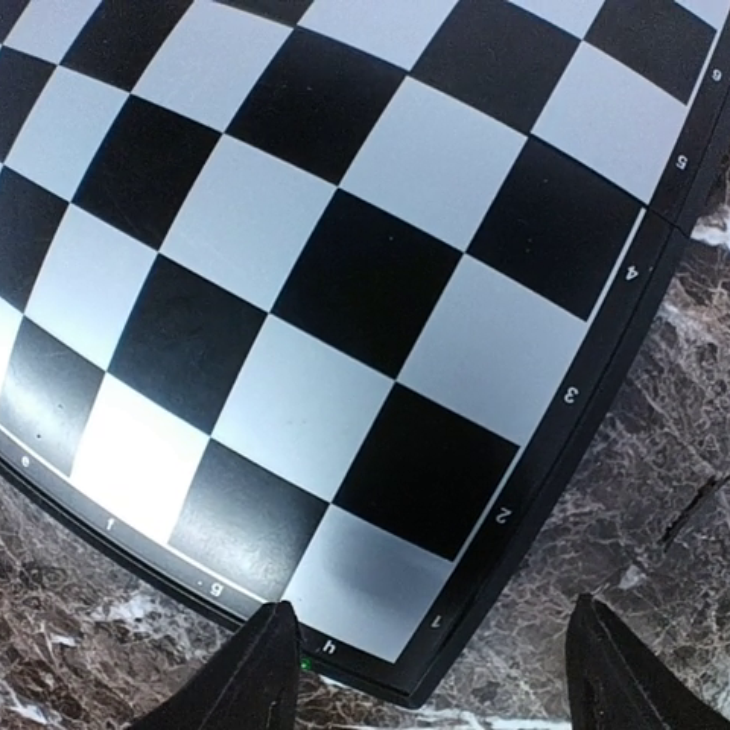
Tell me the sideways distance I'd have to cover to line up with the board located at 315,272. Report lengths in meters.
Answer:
left by 0.026
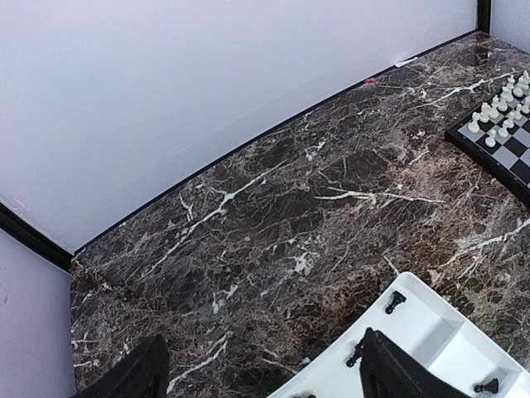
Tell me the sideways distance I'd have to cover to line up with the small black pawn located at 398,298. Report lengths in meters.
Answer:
right by 0.137
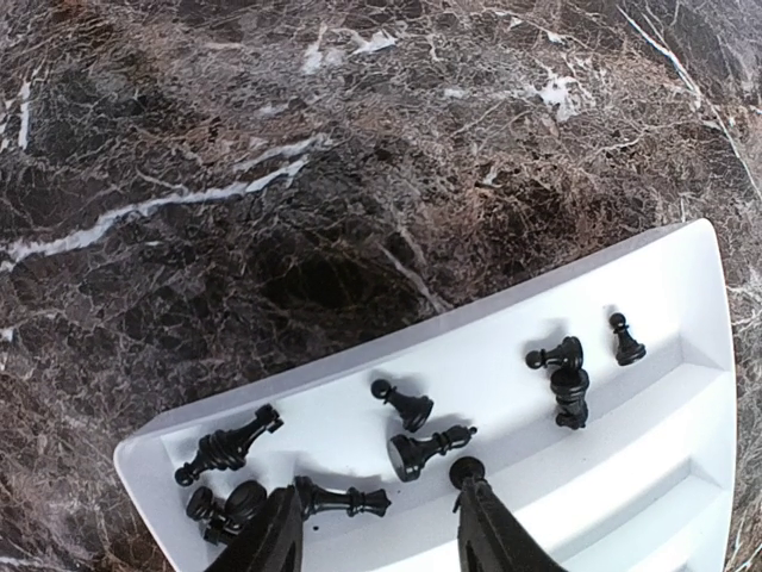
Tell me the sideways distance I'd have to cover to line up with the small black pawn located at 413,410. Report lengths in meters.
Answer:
right by 0.013
